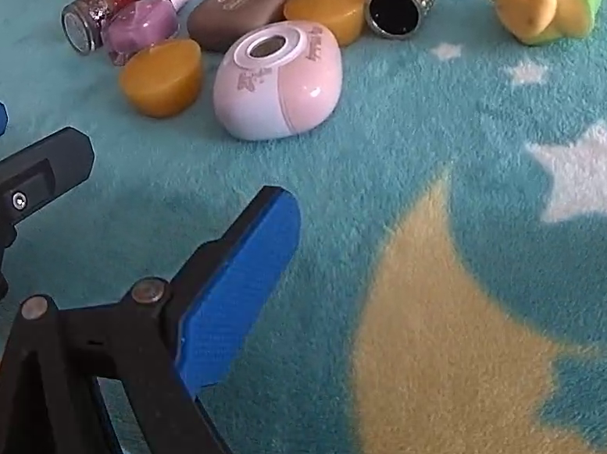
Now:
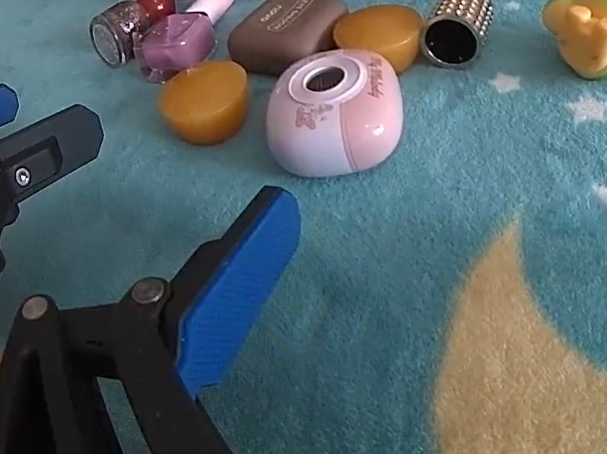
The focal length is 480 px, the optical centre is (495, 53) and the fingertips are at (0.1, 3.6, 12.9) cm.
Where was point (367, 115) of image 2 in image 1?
[304, 77]
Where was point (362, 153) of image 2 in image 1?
[299, 114]
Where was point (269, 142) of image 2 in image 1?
[216, 108]
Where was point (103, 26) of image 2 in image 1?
[74, 14]
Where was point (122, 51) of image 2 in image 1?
[91, 39]
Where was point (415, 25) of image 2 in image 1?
out of view
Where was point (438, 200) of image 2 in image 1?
[371, 159]
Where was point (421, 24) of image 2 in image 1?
out of view
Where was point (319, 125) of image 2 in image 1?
[257, 88]
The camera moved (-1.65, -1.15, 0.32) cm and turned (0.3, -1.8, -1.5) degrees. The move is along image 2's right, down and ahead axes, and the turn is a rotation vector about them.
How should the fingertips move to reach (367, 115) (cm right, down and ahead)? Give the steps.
In image 1: (304, 77)
Lens distortion: too large to triangulate
Estimated depth ≈ 13.6 cm
Right of the camera = (x - centre x) · depth / focal length = (367 - 495) · 13.6 / 480 = -3.6 cm
Down from the camera = (y - centre y) · depth / focal length = (115 - 53) · 13.6 / 480 = 1.8 cm
Offset = (right, down, depth) - fingertips = (-3.6, 1.8, 13.6) - (0.1, 3.6, 12.9) = (-3.7, -1.8, 0.7) cm
Would the fingertips close on that exact spot? maybe
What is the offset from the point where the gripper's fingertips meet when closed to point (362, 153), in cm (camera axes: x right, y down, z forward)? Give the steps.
In image 1: (299, 114)
Lens distortion: too large to triangulate
Estimated depth ≈ 13.4 cm
Right of the camera ≈ -3.9 cm
Down from the camera ≈ 2.9 cm
Offset = (right, down, depth) - fingertips = (-3.9, 2.9, 13.4) - (0.1, 3.6, 12.9) = (-4.0, -0.7, 0.5) cm
Would the fingertips close on that exact spot? maybe
